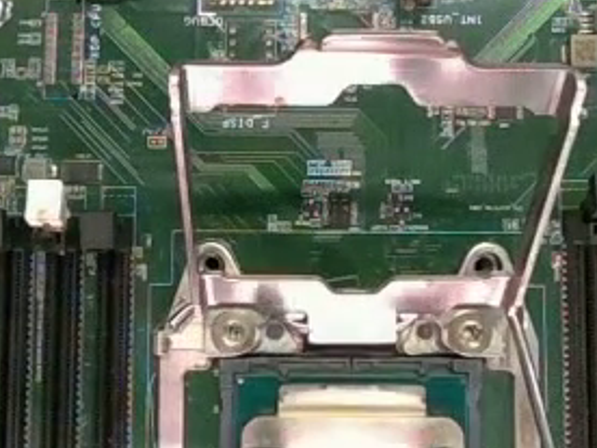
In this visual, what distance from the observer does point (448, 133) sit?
0.175 metres

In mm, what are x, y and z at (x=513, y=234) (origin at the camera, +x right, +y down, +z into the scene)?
(44, 2, 176)

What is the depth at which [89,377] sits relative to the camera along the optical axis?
6.79 inches

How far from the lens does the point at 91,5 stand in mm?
174

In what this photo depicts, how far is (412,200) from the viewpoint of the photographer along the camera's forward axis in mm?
175

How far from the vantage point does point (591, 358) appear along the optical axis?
0.569 ft

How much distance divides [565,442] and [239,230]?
0.077 metres

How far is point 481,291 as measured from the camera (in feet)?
0.559

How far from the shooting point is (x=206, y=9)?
0.571ft

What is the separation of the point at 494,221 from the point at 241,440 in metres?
0.066

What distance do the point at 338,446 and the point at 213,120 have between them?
6.7 centimetres

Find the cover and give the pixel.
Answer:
[249,85]

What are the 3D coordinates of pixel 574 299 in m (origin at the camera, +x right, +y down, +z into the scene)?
(0.055, 0.015, 0.174)

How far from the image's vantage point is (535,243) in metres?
0.167
